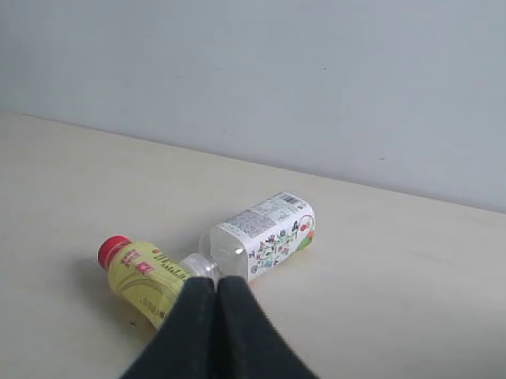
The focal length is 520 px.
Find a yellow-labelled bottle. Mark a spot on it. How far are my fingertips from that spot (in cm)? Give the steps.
Where the fingertips would meet: at (218, 316), depth ~ 12.0 cm
Yellow-labelled bottle: at (144, 276), depth ~ 50.9 cm
Ahead = object depth - fingertip depth = 50.9 - 12.0 = 38.9 cm
Right of the fingertips ~ -6.7 cm
Down from the fingertips ~ 7.0 cm
Distance = sqrt(ahead**2 + right**2 + down**2) = sqrt(38.9**2 + (-6.7)**2 + 7.0**2) = 40.1 cm
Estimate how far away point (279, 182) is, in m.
0.793
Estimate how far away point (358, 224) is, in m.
0.690
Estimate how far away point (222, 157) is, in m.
0.870
